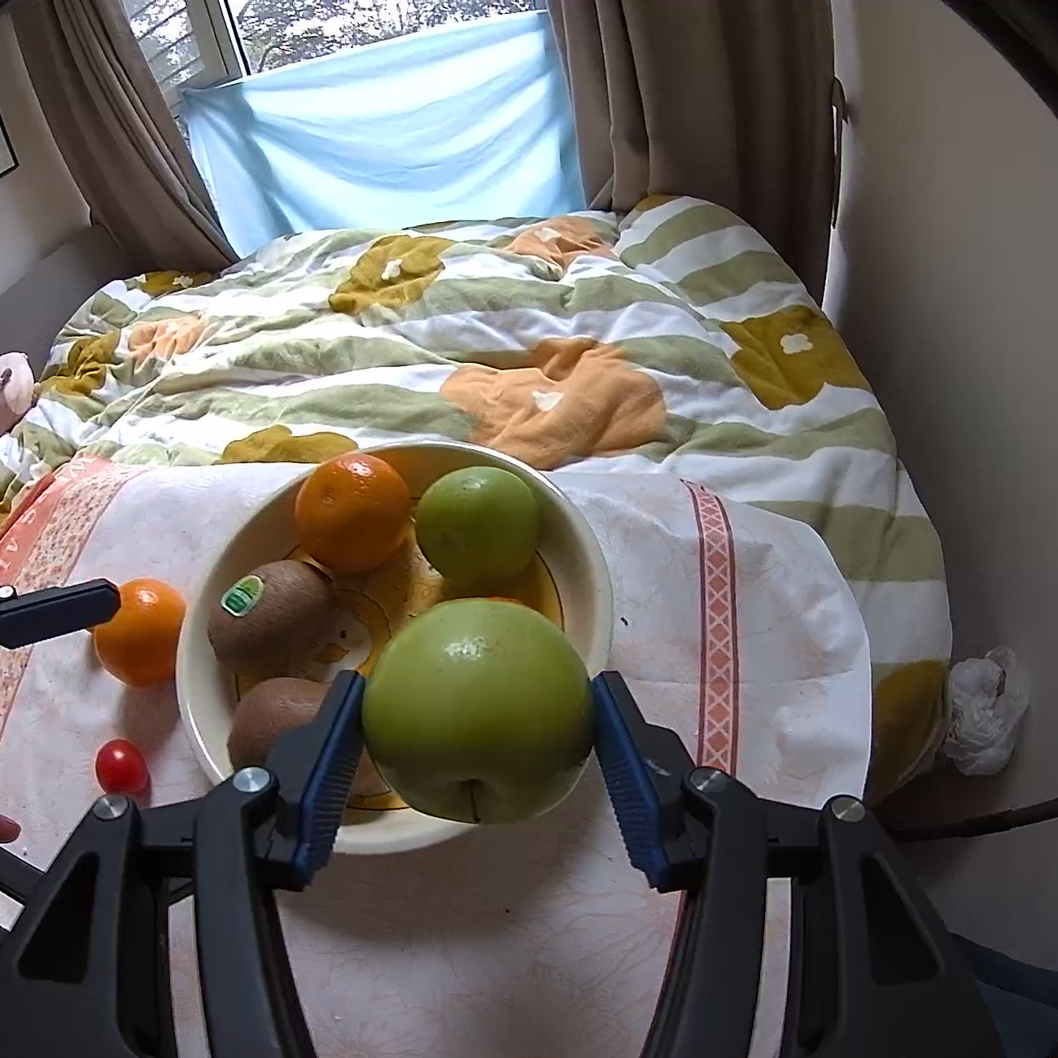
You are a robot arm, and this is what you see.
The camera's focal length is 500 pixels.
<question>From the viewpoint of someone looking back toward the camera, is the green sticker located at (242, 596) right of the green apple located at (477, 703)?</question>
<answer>Yes.</answer>
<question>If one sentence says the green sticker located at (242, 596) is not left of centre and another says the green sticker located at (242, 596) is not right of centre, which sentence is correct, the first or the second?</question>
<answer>The second.</answer>
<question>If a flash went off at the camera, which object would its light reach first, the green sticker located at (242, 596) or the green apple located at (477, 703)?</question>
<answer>The green apple.</answer>
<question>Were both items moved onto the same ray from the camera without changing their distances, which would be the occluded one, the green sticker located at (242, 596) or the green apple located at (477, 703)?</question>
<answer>The green sticker.</answer>
